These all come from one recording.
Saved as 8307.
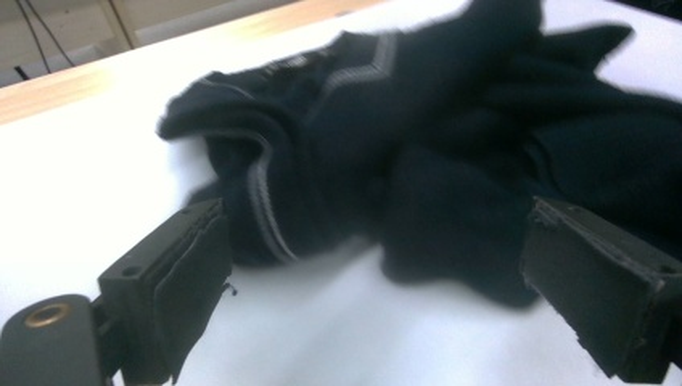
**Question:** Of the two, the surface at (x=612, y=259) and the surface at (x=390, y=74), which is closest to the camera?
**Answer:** surface at (x=612, y=259)

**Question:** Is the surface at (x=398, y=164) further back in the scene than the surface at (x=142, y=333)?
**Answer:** Yep

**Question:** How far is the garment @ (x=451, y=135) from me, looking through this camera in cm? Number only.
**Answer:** 18.4

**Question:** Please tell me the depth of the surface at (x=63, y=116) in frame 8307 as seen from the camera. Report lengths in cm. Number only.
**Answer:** 25.9

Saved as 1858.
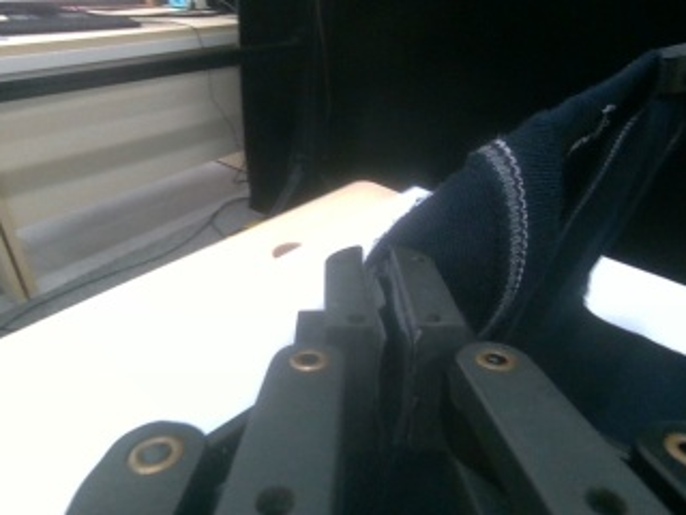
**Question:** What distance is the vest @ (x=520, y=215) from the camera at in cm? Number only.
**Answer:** 16.8

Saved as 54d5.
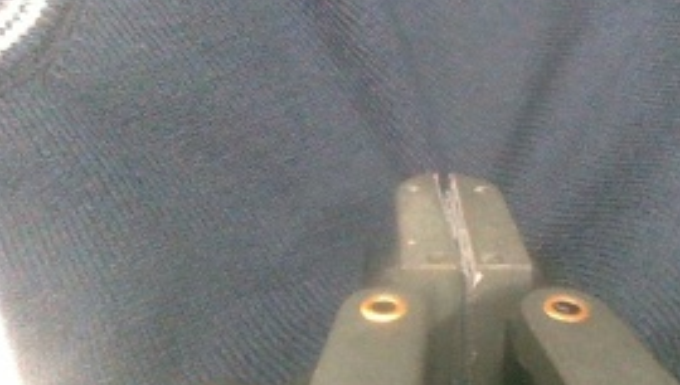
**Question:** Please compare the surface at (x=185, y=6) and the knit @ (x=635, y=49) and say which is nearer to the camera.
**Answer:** surface at (x=185, y=6)

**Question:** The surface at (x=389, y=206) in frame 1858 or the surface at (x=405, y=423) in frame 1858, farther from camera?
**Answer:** surface at (x=389, y=206) in frame 1858

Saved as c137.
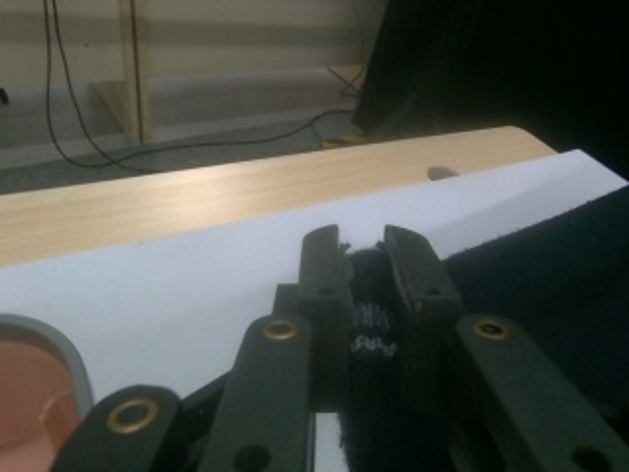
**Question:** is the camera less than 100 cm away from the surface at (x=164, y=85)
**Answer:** Nope

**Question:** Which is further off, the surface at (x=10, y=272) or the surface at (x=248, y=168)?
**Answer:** surface at (x=248, y=168)

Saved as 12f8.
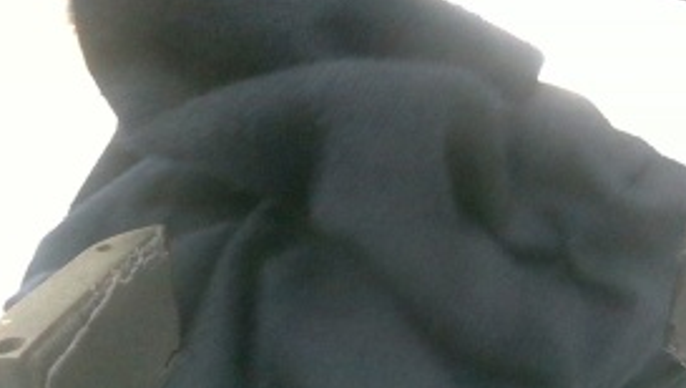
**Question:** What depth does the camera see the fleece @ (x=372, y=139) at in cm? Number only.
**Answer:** 11.3

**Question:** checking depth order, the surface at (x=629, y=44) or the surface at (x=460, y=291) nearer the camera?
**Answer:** surface at (x=460, y=291)

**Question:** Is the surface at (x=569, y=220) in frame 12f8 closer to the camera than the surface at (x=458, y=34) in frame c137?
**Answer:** Yep

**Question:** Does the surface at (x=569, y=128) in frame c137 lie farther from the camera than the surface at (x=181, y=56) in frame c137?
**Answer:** Nope

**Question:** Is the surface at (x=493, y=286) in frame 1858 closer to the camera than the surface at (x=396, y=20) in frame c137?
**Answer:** Yep

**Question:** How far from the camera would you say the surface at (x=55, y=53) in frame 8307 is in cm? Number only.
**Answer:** 109.9

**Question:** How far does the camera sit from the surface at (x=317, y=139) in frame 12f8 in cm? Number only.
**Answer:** 11.4

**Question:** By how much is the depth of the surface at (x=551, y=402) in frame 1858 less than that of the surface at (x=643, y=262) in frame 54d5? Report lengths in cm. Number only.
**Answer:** 5.4

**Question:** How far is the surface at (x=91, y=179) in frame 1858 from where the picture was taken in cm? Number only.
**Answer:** 146.7

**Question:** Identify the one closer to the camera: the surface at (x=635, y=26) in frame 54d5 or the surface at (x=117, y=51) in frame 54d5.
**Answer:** surface at (x=117, y=51) in frame 54d5

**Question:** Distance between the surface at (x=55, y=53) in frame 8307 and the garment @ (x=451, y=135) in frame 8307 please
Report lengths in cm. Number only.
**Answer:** 139.3

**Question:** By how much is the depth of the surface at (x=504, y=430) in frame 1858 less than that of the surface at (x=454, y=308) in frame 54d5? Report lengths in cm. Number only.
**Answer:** 2.4

